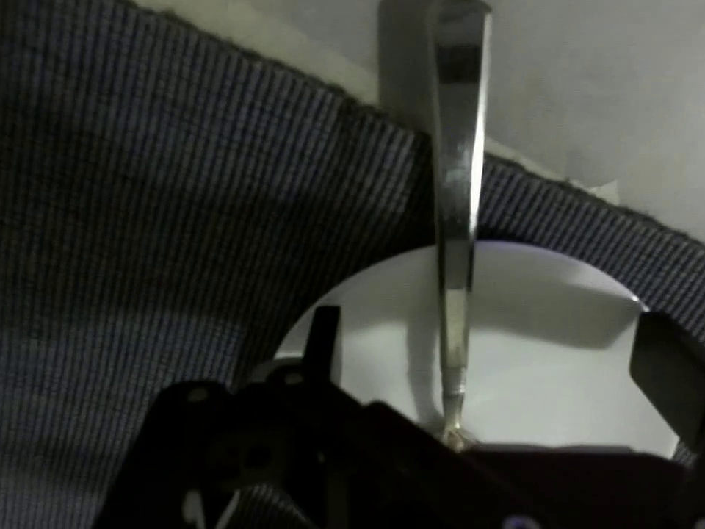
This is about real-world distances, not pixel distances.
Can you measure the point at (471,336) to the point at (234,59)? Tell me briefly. Around 4.1 inches.
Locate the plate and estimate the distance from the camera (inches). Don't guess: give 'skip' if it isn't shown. (546,367), 6.6 inches
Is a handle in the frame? yes
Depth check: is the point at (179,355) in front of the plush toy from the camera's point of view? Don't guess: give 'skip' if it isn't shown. skip
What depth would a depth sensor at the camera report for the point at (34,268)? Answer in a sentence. It's about 7.0 inches away.
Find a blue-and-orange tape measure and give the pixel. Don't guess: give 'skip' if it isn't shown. skip
